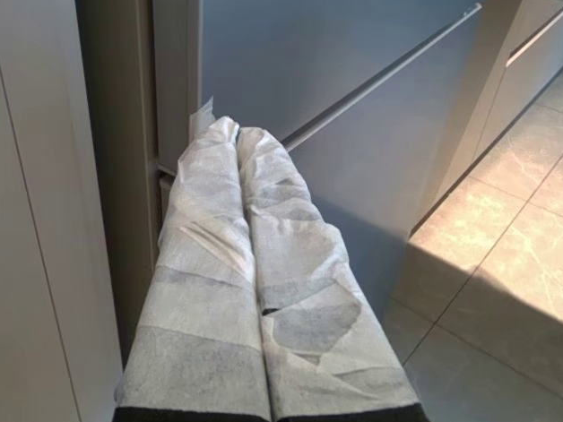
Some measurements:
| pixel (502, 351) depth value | 144.2 cm |
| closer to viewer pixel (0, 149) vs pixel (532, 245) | pixel (0, 149) |
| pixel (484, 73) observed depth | 146.3 cm |
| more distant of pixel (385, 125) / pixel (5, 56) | pixel (385, 125) |
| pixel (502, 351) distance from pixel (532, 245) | 39.5 cm |
